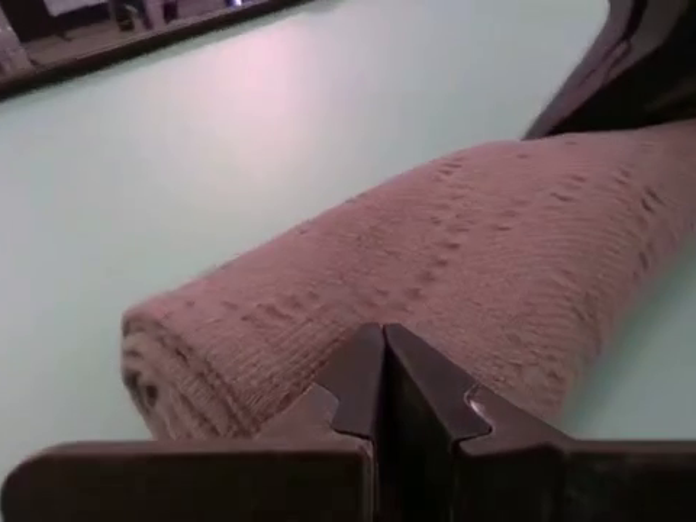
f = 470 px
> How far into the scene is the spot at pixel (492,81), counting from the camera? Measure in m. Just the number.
0.31
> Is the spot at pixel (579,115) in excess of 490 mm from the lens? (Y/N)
N
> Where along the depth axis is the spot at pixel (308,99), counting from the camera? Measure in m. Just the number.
0.33
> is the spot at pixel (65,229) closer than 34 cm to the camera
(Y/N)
Y
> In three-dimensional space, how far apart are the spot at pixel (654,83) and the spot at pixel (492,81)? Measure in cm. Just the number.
13
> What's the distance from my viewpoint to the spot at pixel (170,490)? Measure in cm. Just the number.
4
